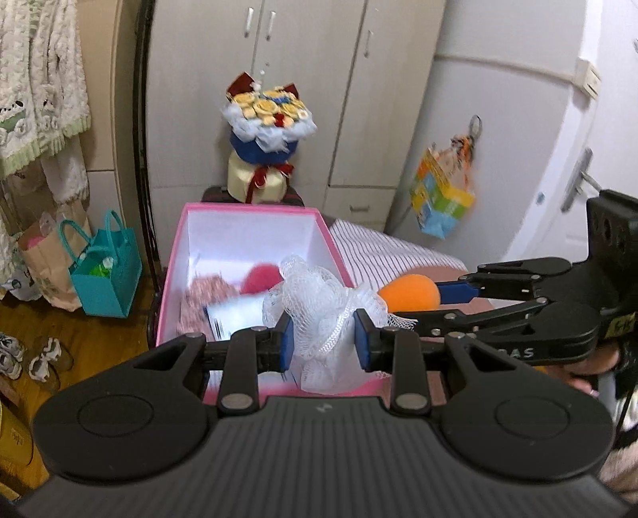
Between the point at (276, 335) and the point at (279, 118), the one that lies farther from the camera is the point at (279, 118).
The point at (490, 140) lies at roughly 79cm from the camera.
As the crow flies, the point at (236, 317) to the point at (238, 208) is 17cm.
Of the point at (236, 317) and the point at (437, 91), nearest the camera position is the point at (236, 317).
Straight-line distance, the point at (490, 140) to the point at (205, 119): 93cm.
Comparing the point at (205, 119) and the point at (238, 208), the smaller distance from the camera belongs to the point at (238, 208).
